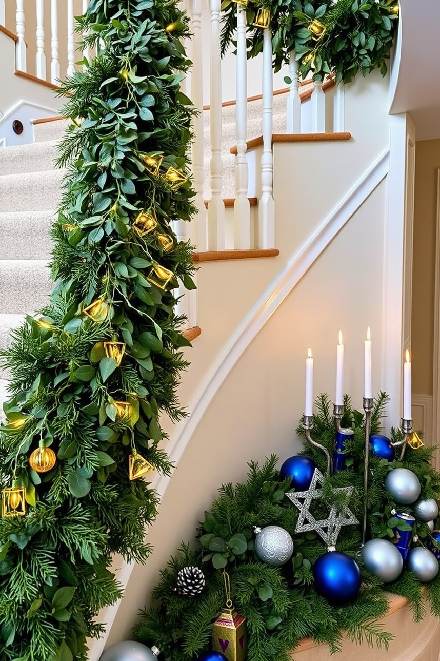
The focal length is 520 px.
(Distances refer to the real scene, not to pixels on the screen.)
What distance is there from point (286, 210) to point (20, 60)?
1.87m

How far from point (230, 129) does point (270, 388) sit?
105cm

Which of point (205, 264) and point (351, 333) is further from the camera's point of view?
point (351, 333)

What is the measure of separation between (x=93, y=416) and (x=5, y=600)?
29cm

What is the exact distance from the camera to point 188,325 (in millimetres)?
1346

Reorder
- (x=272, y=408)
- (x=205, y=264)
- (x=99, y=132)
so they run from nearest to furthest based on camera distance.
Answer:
(x=99, y=132), (x=205, y=264), (x=272, y=408)

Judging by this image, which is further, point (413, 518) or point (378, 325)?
point (378, 325)

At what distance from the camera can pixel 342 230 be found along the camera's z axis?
6.20 ft

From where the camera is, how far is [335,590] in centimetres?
135

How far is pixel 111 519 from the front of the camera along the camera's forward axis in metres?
0.85

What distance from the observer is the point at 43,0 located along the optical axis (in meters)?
3.03

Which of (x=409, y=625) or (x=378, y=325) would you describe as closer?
(x=409, y=625)

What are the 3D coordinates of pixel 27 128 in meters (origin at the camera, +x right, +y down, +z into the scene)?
(-1.01, -1.06, 2.75)

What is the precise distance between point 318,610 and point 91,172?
118 centimetres

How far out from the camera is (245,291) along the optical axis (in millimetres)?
1555

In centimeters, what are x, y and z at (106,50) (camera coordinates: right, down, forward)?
(-21, -52, 98)

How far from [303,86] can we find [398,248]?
96 centimetres

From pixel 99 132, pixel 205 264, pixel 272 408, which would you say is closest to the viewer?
pixel 99 132

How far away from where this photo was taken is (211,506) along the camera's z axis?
1494 mm

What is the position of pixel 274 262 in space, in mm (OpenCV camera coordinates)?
(172, -215, 1668)

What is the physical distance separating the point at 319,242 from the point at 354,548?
38.8 inches

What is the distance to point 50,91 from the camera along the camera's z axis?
112 inches

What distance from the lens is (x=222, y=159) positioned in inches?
73.9
